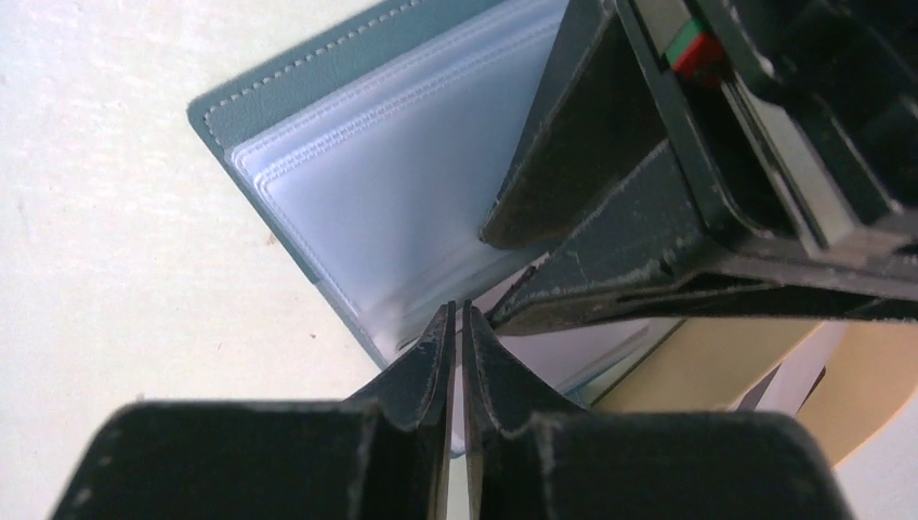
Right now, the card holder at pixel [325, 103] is 7.3 cm from the gripper tips.
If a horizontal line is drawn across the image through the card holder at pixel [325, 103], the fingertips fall below it.
